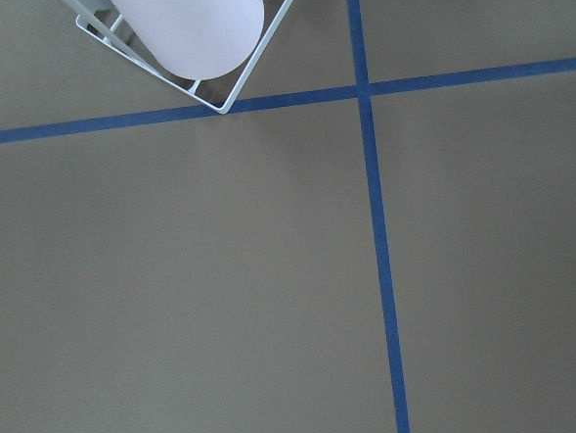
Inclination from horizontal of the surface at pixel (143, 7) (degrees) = 80
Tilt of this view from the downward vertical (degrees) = 4
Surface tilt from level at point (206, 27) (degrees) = 75
